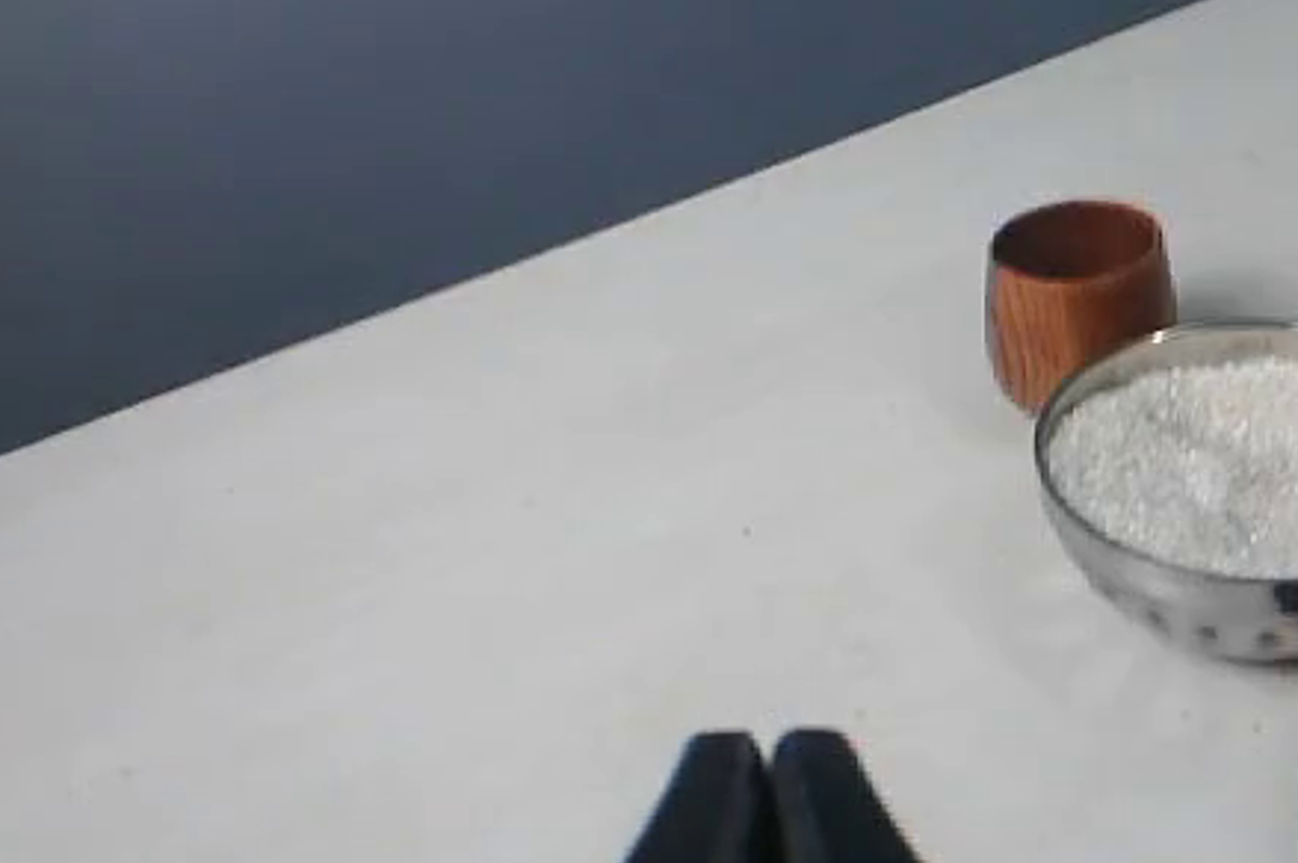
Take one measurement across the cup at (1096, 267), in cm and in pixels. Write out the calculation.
Real size: about 7.9 cm
Edges: (987, 338), (1159, 227)
Size in the image = sqrt((1159 - 987)^2 + (338 - 227)^2) = 205 px
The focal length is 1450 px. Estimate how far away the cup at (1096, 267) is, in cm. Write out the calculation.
Distance from the camera = focal length * real size / size in the image = 1450 * 7.9 / 205 = 55.9 cm
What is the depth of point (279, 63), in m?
0.975
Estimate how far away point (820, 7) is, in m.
1.106
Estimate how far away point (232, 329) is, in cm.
106.1
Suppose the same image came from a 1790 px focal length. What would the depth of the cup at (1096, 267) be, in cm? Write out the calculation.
Distance from the camera = focal length * real size / size in the image = 1790 * 7.9 / 205 = 69.0 cm
